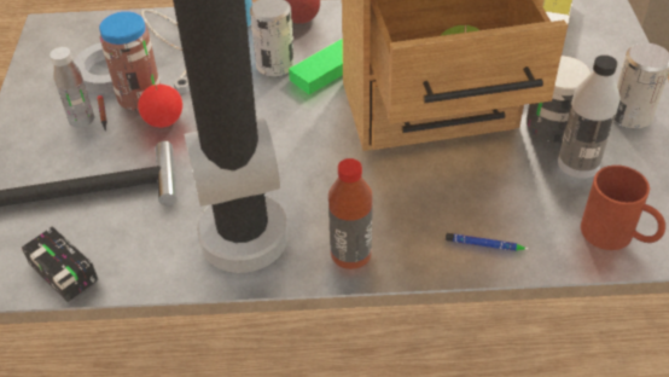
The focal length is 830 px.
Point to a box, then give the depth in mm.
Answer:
[60, 264], 1088 mm

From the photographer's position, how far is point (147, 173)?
121.8cm

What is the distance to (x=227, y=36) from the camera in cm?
82.7

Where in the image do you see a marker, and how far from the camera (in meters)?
[483, 242], 1.135 meters

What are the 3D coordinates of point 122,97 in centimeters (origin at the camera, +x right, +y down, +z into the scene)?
(-34.3, -14.7, 132.6)

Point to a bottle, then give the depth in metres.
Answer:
[591, 120], 1.141 metres

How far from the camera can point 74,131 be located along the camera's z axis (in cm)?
131.9

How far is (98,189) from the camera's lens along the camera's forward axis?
3.981 feet

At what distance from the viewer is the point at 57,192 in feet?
3.950

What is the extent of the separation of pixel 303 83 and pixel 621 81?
496 millimetres

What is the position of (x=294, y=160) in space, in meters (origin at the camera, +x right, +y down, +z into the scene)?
(-0.062, -0.044, 1.264)

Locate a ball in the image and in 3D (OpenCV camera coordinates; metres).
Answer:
[302,1], at (-0.056, -0.328, 1.444)

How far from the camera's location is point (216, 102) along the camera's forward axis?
900mm

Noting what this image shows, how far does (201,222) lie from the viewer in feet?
3.728

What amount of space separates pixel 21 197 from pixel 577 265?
0.792 metres

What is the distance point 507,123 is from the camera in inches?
50.05

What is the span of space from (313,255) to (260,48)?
1.317 ft
